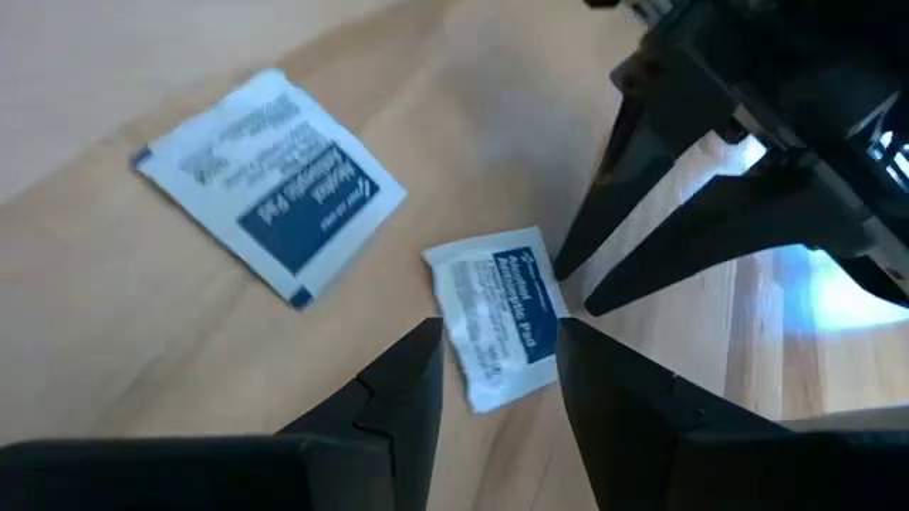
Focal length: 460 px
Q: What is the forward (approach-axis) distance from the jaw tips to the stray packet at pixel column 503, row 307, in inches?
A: approx. 1.5 in
